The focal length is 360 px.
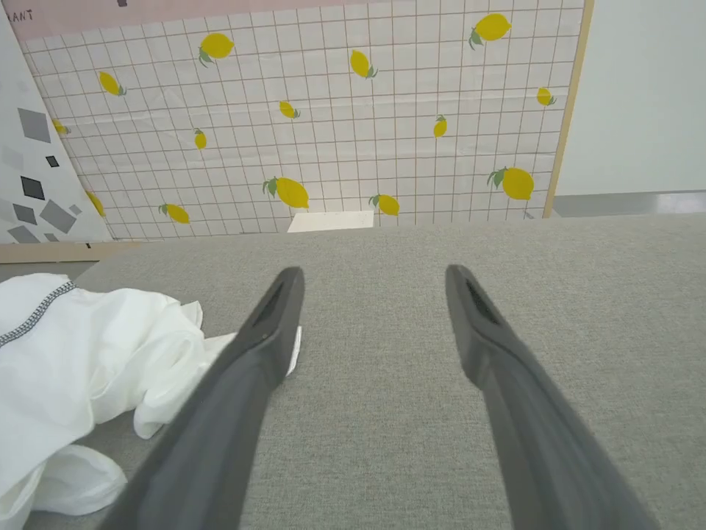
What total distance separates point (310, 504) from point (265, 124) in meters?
0.842

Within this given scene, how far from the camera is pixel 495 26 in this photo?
2.370 feet

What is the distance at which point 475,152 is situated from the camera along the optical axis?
0.873 meters

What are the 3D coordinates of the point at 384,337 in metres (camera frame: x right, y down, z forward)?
(0.025, 0.058, 0.292)

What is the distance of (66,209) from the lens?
1027 mm

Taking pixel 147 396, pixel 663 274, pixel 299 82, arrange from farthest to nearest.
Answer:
pixel 299 82 > pixel 663 274 > pixel 147 396

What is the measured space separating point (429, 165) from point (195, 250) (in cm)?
64.0

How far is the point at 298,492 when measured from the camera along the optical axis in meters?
0.206

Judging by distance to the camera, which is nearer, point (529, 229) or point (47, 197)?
point (529, 229)

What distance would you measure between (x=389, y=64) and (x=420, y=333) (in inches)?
27.46

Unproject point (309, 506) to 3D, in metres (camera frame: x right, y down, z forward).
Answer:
(-0.024, 0.133, 0.200)

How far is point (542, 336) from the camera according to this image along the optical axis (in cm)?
27.8

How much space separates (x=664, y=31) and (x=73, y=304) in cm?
130.0

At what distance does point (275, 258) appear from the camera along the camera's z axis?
0.412 meters

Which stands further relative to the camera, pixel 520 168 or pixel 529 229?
pixel 520 168

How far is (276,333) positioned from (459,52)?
85.9cm

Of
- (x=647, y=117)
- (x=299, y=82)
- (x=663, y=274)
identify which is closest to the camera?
(x=663, y=274)

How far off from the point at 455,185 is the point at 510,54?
1.032 feet

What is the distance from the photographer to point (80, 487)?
0.201 meters

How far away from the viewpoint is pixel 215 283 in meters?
0.381

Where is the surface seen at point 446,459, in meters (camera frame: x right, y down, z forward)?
(0.055, 0.114, 0.213)

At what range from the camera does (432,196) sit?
951mm
